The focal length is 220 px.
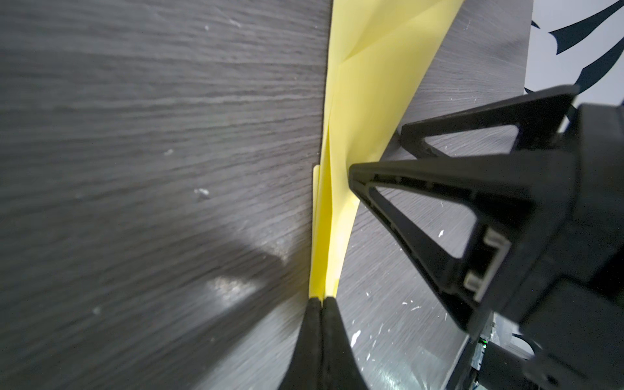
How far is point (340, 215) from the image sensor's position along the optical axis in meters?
0.117

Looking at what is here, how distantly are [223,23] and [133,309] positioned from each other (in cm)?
8.8

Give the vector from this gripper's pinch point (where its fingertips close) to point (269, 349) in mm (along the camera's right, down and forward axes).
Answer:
(-22, 18, 6)

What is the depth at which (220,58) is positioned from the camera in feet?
0.235

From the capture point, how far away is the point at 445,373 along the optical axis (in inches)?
11.36

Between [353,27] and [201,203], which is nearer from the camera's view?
[201,203]

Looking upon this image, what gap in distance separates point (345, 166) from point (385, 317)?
4.75 inches

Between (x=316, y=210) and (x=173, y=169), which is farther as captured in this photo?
(x=316, y=210)

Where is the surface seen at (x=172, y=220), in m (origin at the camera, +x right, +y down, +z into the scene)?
(-0.046, 0.010, 0.069)

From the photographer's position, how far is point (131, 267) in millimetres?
64

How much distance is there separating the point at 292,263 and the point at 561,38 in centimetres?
62.2

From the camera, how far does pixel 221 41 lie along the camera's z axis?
0.071 meters

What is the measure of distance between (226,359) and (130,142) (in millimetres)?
82

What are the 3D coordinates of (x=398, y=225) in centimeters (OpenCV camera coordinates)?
(3.7, 1.7, 10.2)

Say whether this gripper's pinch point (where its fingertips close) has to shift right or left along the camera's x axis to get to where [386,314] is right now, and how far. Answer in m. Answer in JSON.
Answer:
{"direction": "right", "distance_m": 0.053}

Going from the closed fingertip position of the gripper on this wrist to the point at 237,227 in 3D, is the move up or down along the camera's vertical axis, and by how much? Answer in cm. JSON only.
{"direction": "up", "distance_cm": 3.6}

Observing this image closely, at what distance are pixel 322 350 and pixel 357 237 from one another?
0.229 ft

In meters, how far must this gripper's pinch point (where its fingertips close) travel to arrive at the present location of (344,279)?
0.039

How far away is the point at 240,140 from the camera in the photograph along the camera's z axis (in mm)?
79

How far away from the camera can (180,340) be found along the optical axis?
7.5cm

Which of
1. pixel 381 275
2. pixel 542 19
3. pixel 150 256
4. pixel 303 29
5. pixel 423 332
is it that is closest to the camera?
pixel 150 256

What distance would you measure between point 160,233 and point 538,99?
0.526ft

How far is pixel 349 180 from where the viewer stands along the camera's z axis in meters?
0.115

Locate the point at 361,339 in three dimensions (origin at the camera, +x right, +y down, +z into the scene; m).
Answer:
(0.029, 0.097, 0.148)

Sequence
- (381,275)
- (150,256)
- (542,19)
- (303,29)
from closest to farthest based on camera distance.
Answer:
(150,256)
(303,29)
(381,275)
(542,19)

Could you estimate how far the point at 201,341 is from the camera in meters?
0.080
